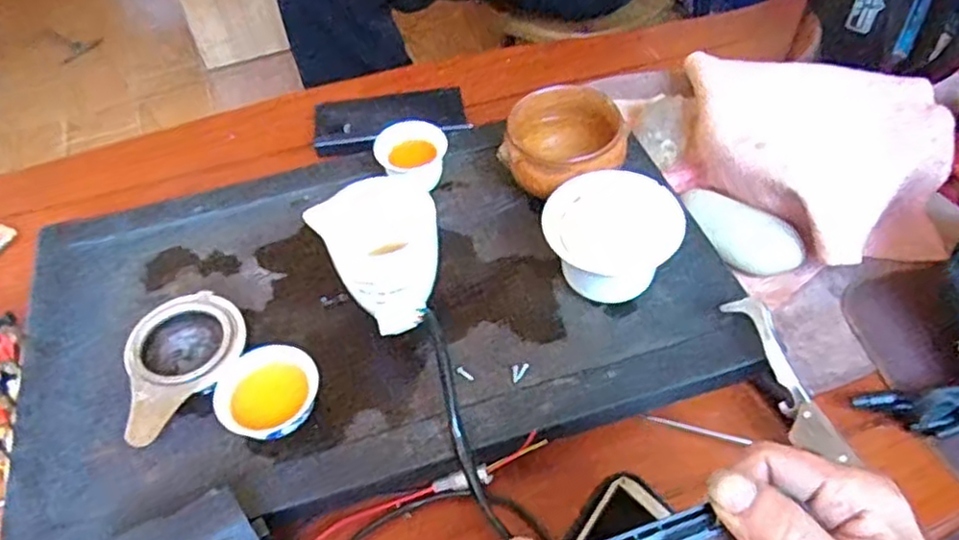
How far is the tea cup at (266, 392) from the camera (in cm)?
46.3
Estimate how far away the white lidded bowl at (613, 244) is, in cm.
49.2
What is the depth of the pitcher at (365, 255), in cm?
49.3
